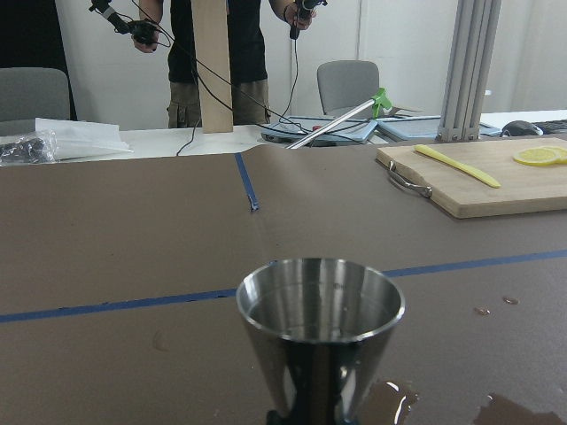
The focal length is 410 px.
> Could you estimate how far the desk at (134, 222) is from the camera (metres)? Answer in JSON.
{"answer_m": 0.449}
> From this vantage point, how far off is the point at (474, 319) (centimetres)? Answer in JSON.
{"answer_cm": 29.7}
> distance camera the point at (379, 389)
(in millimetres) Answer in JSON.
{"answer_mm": 241}
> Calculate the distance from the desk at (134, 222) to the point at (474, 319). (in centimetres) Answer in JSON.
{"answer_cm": 34.3}
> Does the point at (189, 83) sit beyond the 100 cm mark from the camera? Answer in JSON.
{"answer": true}
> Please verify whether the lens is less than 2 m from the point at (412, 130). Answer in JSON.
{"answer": true}
